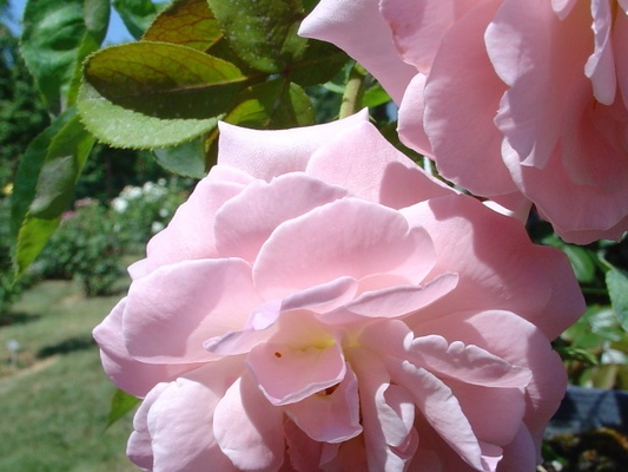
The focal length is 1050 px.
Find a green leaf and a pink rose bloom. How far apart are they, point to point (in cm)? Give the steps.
Green leaf: pixel (47, 184), depth ≈ 27.0 cm
Pink rose bloom: pixel (338, 347), depth ≈ 20.0 cm
Offset across the image ≈ 8.4 cm
Depth offset = 27.0 − 20.0 = 7.0 cm
Distance = √(offset across the image² + depth offset²) = √(8.4² + 7.0²) = 10.9 cm
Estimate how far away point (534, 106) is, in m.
0.183
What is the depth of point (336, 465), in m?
0.205
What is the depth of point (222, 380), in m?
0.206
